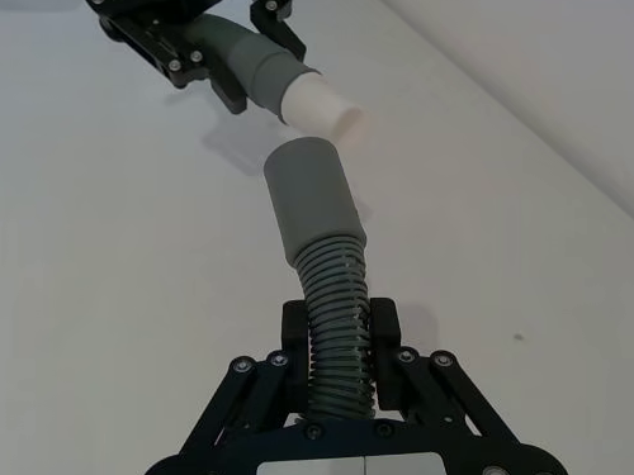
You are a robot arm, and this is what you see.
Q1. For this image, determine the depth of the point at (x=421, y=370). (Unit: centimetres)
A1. Approx. 14.5 cm.

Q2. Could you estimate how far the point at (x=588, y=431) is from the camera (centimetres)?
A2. Approx. 26.7 cm.

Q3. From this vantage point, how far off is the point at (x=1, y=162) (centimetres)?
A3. Approx. 37.4 cm.

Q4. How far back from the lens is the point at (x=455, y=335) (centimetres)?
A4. Approx. 30.9 cm.

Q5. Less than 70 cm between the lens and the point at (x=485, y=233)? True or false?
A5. True.

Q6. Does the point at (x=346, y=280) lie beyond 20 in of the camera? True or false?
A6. False.

